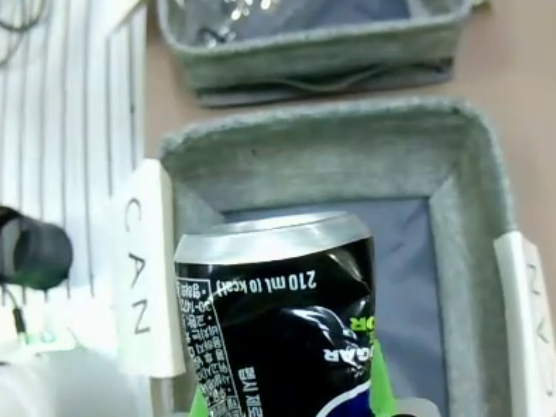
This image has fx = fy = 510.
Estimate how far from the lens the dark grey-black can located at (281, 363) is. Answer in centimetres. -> Around 10.6 cm.
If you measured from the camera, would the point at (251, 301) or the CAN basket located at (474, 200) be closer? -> The point at (251, 301).
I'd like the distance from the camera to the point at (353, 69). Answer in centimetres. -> Around 38.0 cm.
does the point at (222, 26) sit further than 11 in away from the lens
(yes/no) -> Yes.
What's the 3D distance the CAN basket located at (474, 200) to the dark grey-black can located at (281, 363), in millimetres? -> Around 282 mm.
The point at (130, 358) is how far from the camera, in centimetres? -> Around 31.2 cm.
